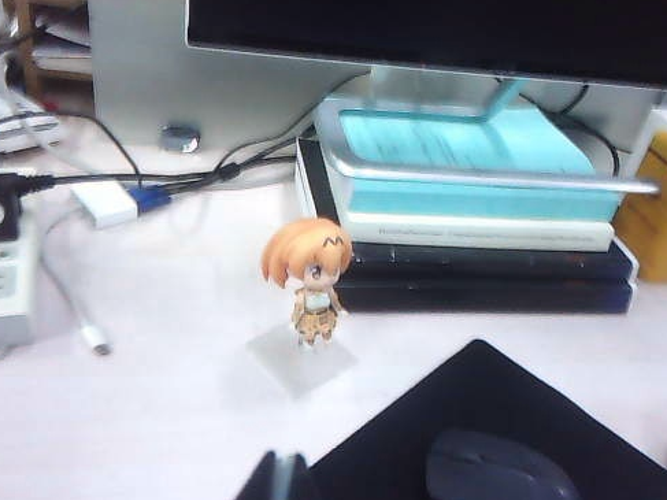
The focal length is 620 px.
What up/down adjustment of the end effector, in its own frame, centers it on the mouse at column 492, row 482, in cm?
Go 24.3 cm down.
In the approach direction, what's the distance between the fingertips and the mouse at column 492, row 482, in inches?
Around 7.3 in to go.
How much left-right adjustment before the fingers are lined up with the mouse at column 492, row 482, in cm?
Should be 9.6 cm right.
